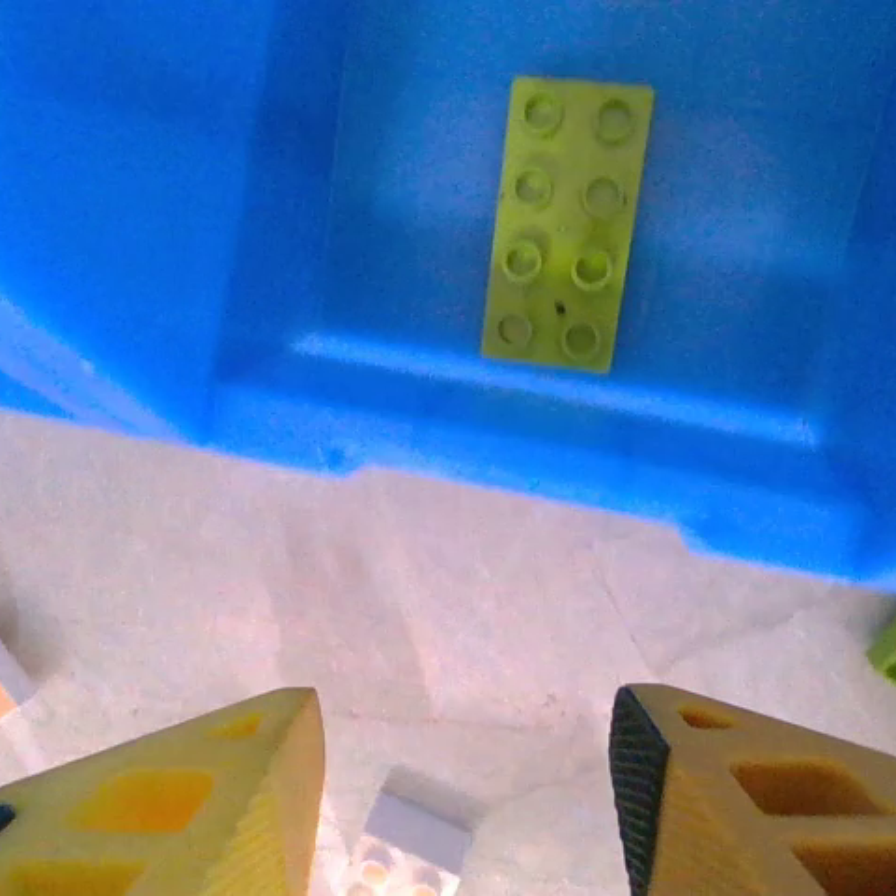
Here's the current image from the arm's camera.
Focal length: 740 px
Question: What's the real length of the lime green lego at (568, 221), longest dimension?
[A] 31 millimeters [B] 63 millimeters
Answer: B

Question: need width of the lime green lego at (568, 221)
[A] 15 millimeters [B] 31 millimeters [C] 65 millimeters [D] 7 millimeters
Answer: B

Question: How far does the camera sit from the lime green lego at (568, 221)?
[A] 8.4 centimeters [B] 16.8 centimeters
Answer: B

